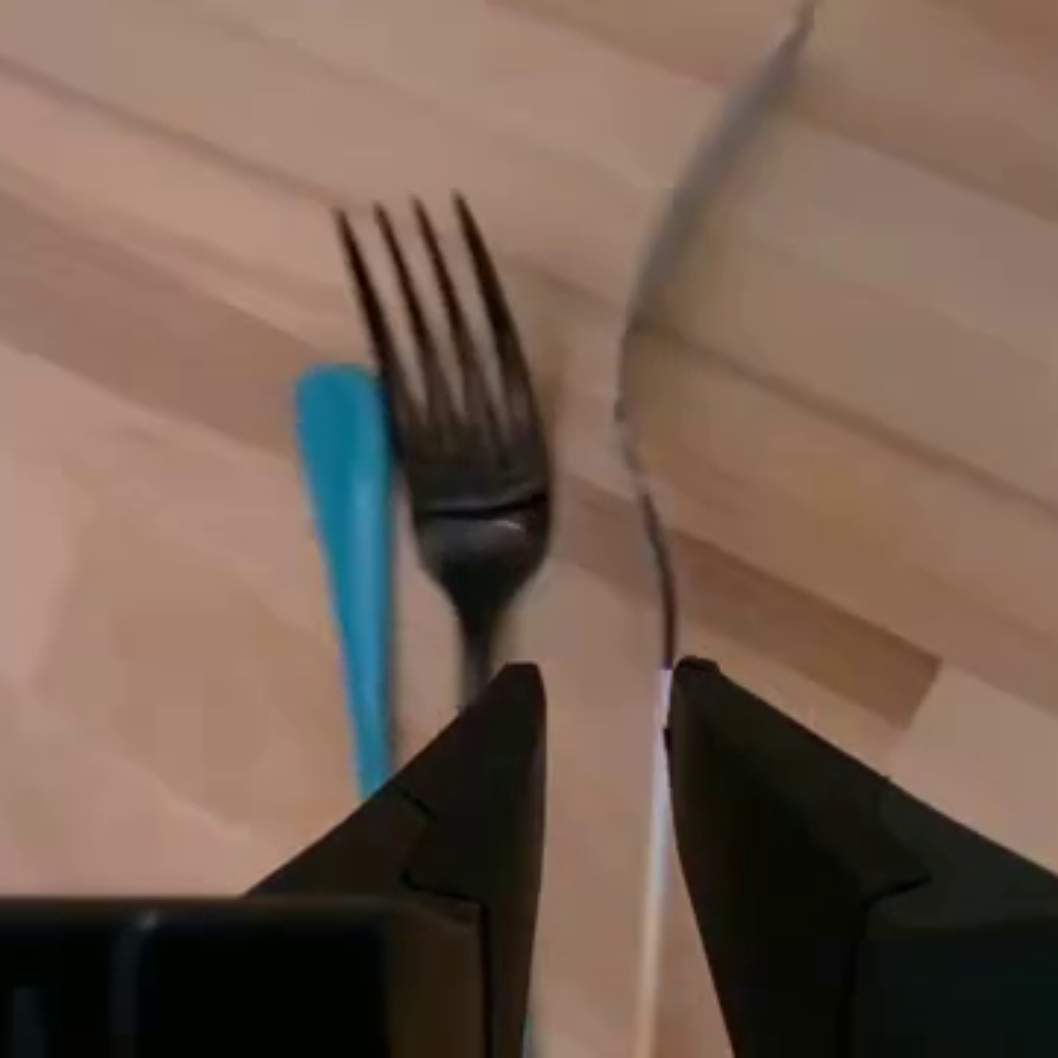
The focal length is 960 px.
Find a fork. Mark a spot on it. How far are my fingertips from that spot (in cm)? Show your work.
Where the fingertips would meet: at (618, 696), depth ≈ 10.9 cm
Fork: at (462, 409), depth ≈ 15.8 cm
Forward = object depth - fingertip depth = 15.8 - 10.9 = 4.9 cm
Right of the fingertips ≈ -2.1 cm
Down from the fingertips ≈ -3.9 cm
Straight-line distance = √(forward² + right² + down²) = √(4.9² + (-2.1)² + (-3.9)²) = 6.6 cm
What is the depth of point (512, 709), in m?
0.089
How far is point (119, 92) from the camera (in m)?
0.172
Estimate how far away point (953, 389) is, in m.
0.136
